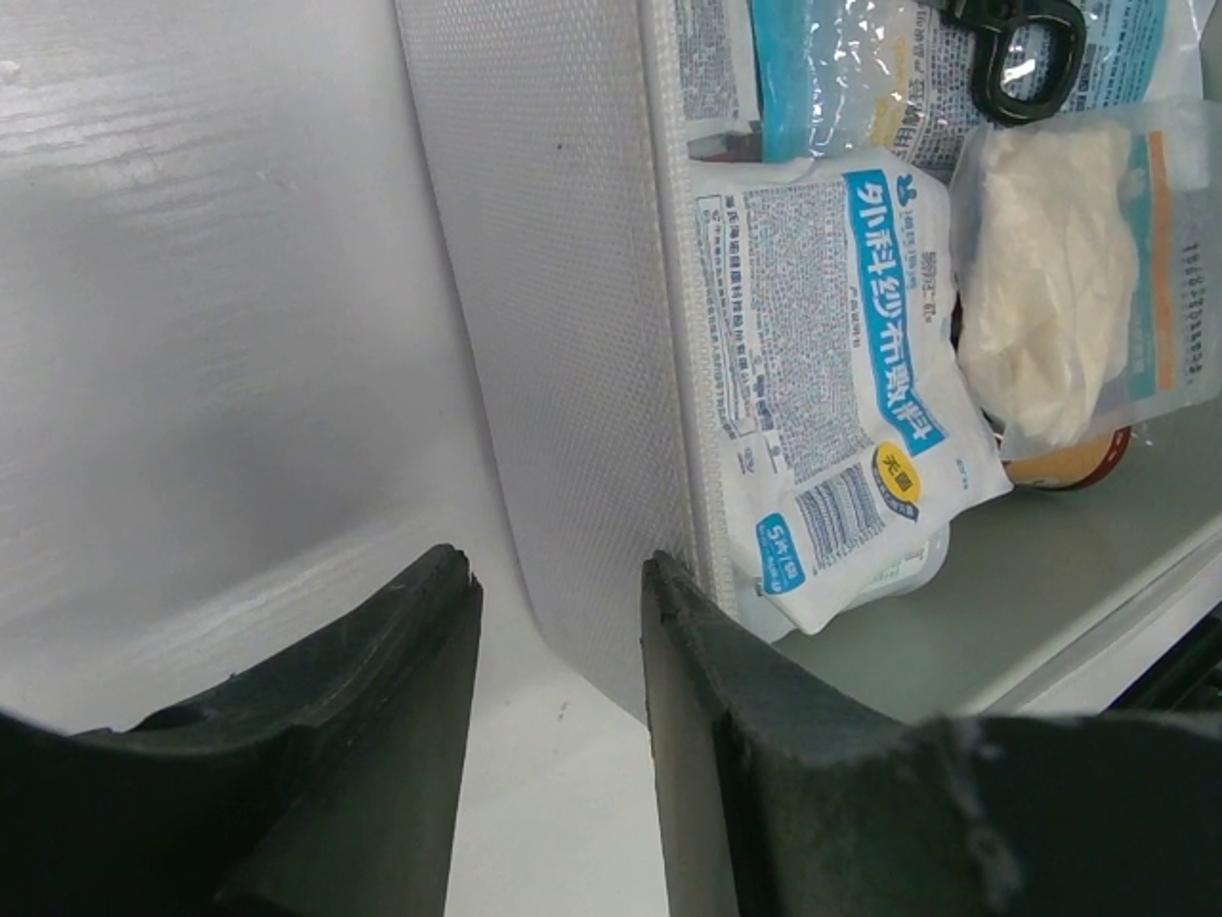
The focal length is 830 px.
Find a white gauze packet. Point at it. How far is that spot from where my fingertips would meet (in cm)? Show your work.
Where the fingertips would meet: at (555, 560), depth ≈ 14.9 cm
White gauze packet: at (860, 449), depth ≈ 19.1 cm
Ahead = object depth - fingertip depth = 19.1 - 14.9 = 4.2 cm
Right of the fingertips ≈ 6.9 cm
Down from the fingertips ≈ -2.1 cm
Distance = √(ahead² + right² + down²) = √(4.2² + 6.9² + (-2.1)²) = 8.3 cm
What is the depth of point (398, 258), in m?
0.182
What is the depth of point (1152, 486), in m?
0.282
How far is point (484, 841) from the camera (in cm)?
23.1
